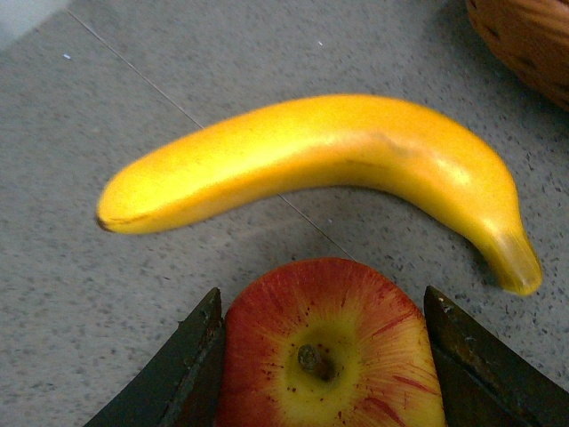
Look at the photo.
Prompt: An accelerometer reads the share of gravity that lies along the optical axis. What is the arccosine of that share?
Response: 26°

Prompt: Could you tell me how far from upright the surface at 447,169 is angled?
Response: 63°

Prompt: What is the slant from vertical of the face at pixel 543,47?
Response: 29°

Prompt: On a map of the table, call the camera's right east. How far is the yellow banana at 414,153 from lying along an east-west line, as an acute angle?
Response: 11°

